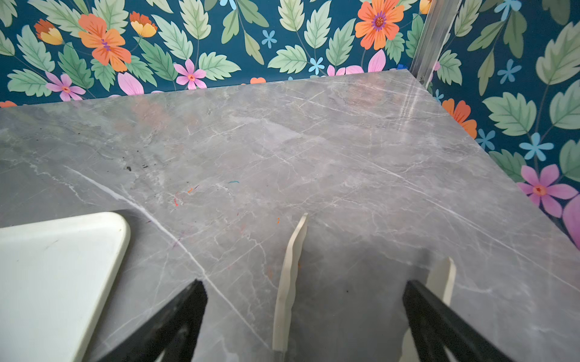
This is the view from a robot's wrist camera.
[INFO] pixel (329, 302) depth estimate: 6.3 inches.
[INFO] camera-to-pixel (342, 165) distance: 9.8 inches.
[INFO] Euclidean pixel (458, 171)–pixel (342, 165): 5.2 inches.
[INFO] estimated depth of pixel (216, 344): 5.7 inches.
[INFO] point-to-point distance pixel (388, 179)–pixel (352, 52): 11.5 inches.
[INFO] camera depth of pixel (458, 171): 9.2 inches.
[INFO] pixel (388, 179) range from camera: 9.2 inches.
